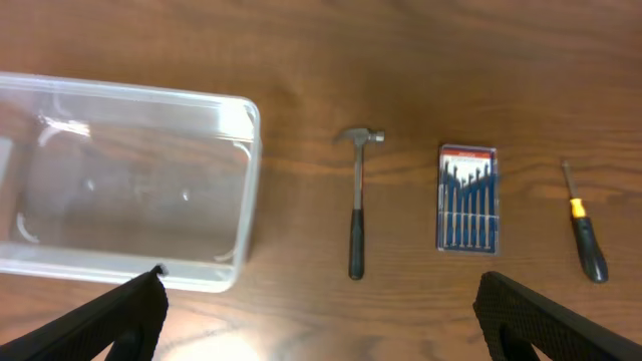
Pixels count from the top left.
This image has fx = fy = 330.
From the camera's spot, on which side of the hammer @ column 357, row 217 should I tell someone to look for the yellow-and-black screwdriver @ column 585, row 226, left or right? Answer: right
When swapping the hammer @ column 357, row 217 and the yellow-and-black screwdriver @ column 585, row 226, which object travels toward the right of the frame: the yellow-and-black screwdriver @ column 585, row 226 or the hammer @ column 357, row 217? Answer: the hammer
